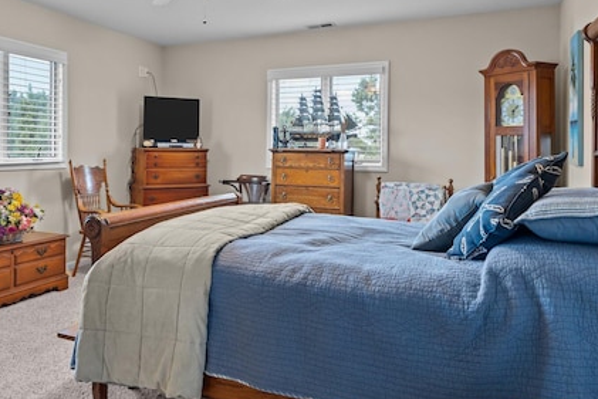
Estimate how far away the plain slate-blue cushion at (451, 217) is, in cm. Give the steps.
Opposite edges: (411, 247), (491, 183)
Real span ≈ 43.2 cm
Span in the image = √((491 − 411)² + (247 − 183)²) = 102 px
Focal length ≈ 500 px
Distance from the camera = focal length × real span ÷ span in the image = 500 × 43.2 ÷ 102 = 211.8 cm
